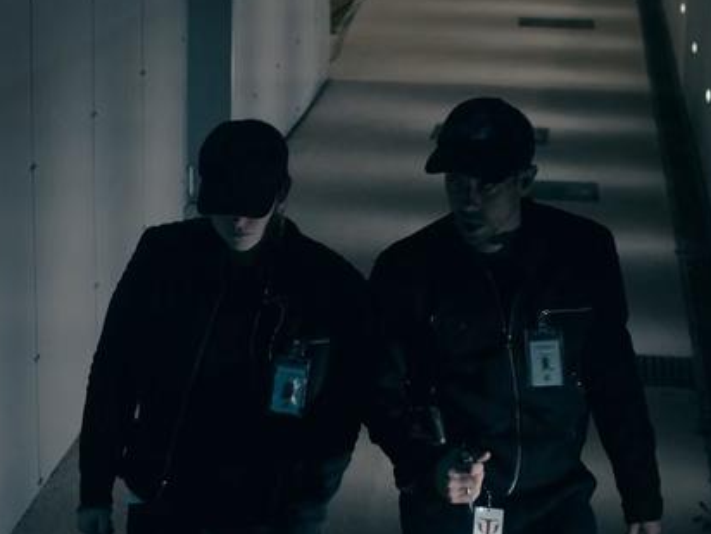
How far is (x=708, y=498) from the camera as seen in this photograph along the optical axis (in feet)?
27.0

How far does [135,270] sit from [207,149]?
0.34 metres

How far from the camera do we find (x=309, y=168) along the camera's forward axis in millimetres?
14761

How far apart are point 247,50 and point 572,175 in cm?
303

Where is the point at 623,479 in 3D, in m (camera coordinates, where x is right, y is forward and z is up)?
(0.63, 5.12, -0.50)

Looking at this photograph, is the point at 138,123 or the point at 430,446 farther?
the point at 138,123

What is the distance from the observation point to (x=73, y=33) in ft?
26.1

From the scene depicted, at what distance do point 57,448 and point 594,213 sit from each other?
598 cm

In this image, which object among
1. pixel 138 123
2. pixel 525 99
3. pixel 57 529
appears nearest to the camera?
pixel 57 529

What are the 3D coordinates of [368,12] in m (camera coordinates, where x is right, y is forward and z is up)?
(0.14, 22.92, 2.67)

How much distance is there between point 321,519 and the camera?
4.84 metres

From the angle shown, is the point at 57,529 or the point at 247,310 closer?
the point at 247,310

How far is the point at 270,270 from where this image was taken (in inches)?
189

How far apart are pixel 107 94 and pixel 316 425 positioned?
4.03 meters

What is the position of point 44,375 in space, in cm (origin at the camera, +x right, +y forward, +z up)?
(-112, 780, -39)

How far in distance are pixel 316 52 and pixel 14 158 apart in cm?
1048

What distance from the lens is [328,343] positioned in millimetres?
4803

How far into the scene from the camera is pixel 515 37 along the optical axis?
841 inches

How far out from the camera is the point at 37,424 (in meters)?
7.75

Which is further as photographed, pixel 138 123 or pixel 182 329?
pixel 138 123

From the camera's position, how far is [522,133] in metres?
4.88

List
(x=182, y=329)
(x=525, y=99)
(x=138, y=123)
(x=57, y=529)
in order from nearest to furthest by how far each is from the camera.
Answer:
1. (x=182, y=329)
2. (x=57, y=529)
3. (x=138, y=123)
4. (x=525, y=99)

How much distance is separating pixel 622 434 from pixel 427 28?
16986mm
